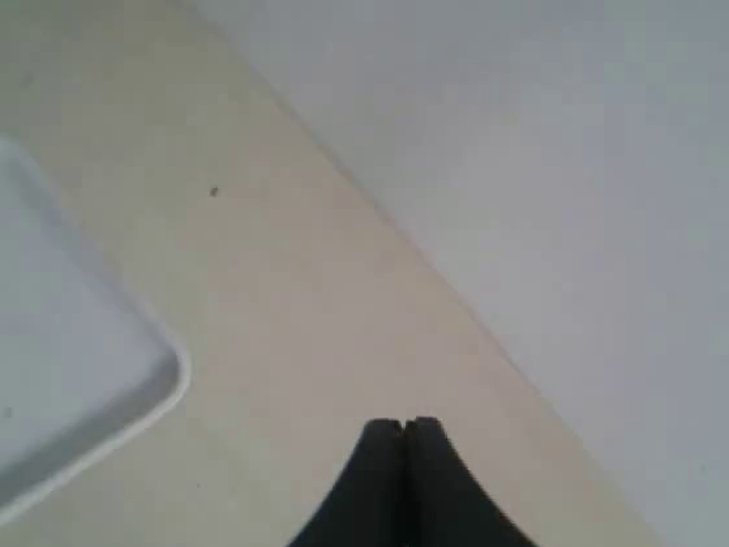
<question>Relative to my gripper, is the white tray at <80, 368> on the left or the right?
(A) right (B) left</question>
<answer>B</answer>
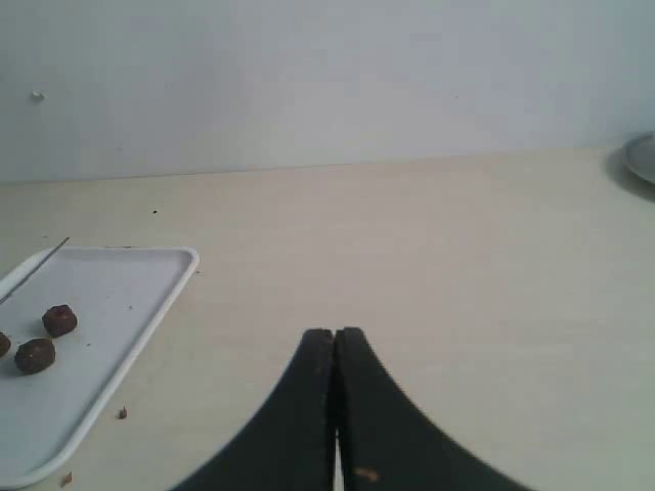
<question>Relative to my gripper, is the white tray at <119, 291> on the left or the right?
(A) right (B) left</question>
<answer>B</answer>
